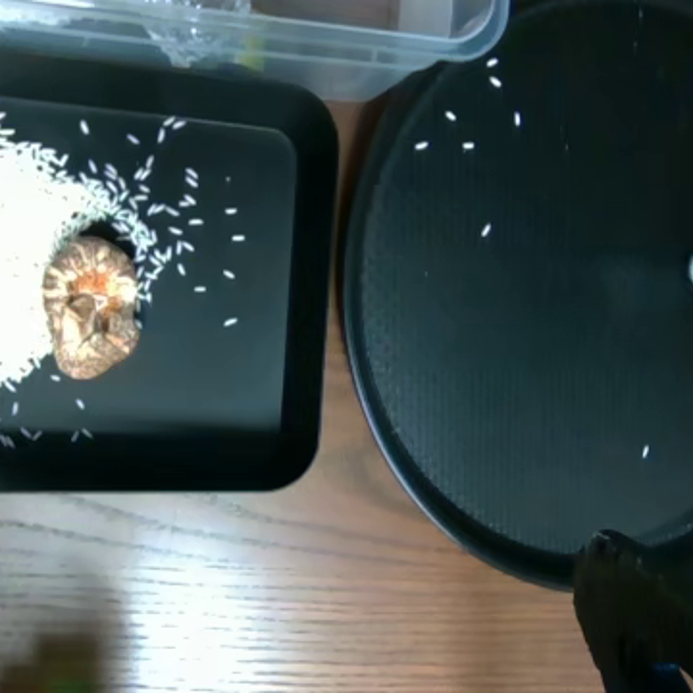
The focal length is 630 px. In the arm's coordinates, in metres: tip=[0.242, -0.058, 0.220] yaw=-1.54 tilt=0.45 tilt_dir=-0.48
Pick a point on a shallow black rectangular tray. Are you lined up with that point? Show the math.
Shallow black rectangular tray: at (205, 410)
Where the gripper would land: (178, 381)
Offset right in the image: about 0.014 m
Offset up in the image: about -0.015 m
Image right, in the arm's axes = (cos(yaw), sin(yaw)) = (cos(-1.54), sin(-1.54)) = (0.031, -1.000)
Image up, in the arm's axes = (-sin(yaw), cos(yaw)) = (1.000, 0.031)
Move = offset right * image right + offset up * image up = 0.014 * (0.031, -1.000) + (-0.015) * (1.000, 0.031) = (-0.015, -0.014) m
New position = tip + move = (0.242, -0.058) + (-0.015, -0.014) = (0.227, -0.072) m
Length of the move = sqrt((-0.015)^2 + (-0.014)^2) = 0.021 m
Lined up (within 0.02 m)? 0.021 >= 0.02, so no
